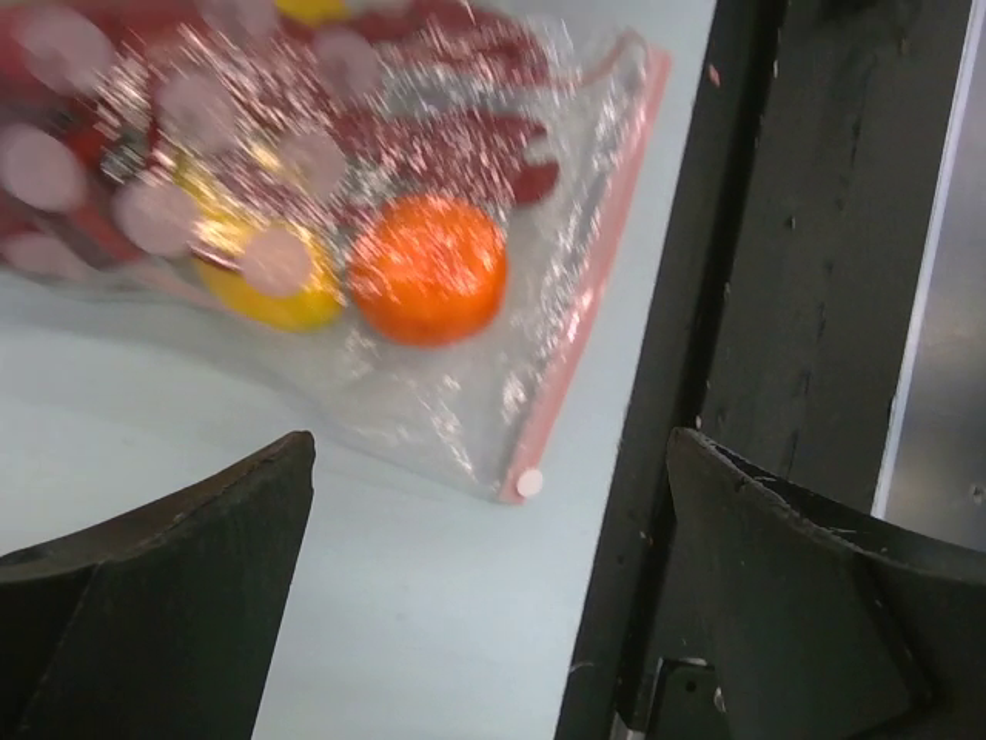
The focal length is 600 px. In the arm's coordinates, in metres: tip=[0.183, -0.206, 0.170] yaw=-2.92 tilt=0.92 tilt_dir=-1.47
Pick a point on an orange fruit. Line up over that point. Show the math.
Orange fruit: pixel (429, 269)
Spot straight below the gripper: (447, 417)
Offset right in the picture ≈ -0.011 m
Offset up in the picture ≈ 0.068 m
Picture right, in the arm's axes = (cos(yaw), sin(yaw)) = (cos(-2.92), sin(-2.92)) = (-0.976, -0.220)
Picture up, in the arm's axes = (-sin(yaw), cos(yaw)) = (0.220, -0.976)
Move = offset right * picture right + offset up * picture up = -0.011 * (-0.976, -0.220) + 0.068 * (0.220, -0.976) = (0.026, -0.064) m
Goal = tip + move = (0.183, -0.206) + (0.026, -0.064) = (0.209, -0.270) m
Length of the move = sqrt(0.026^2 + (-0.064)^2) = 0.069 m
Already lined up (within 0.02 m)? 0.069 >= 0.02, so no
